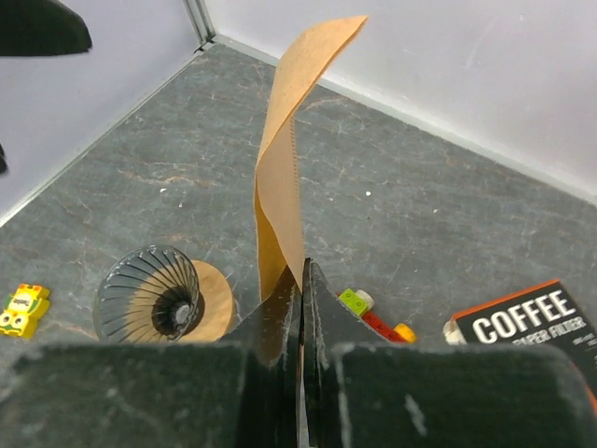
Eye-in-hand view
**Question:** Using depth, how far is the spot at <533, 77> from the spot at <496, 219>?
**Answer:** 184 mm

**Question:** Distance from the spot at <347, 169> to the spot at <379, 373>?
**Answer:** 600 mm

**Question:** Please identify which of the spot at <533, 77> and the spot at <347, 169> is nearest the camera.
**Answer:** the spot at <533, 77>

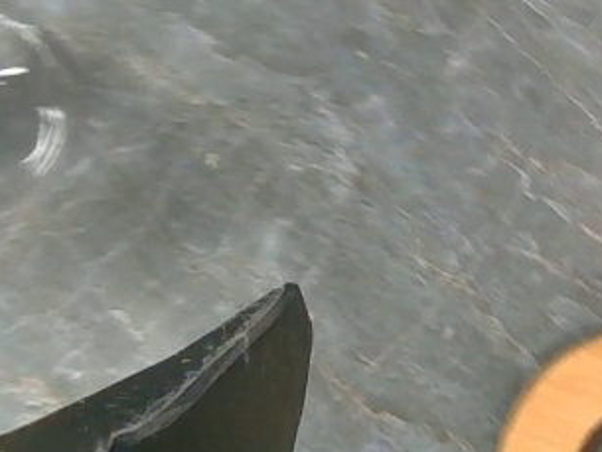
**Question:** Using depth, how far is the spot at <56, 299> from the spot at <543, 60>?
**Answer:** 219 mm

**Question:** Distance from the spot at <385, 409> to the spot at <480, 324>?
**Answer:** 52 mm

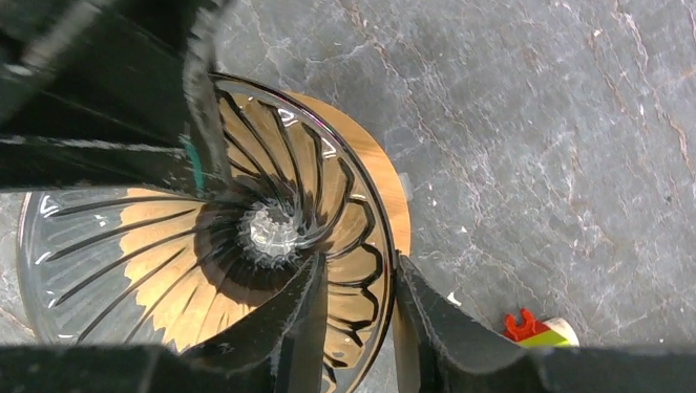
**Question:** Using depth, how far is the spot at <391, 42> from the spot at <525, 190>?
**Answer:** 128 mm

**Question:** Distance from the spot at <304, 165> to the spot at <503, 18>?
**Answer:** 190 mm

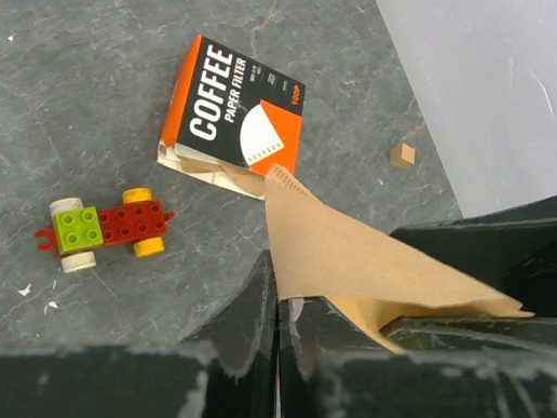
**Question:** Using depth, how far is the spot at <488, 171> from the spot at <45, 342>?
**Answer:** 639 mm

**Question:** Distance from the spot at <51, 359> to the spot at <143, 144>?
**Answer:** 466 mm

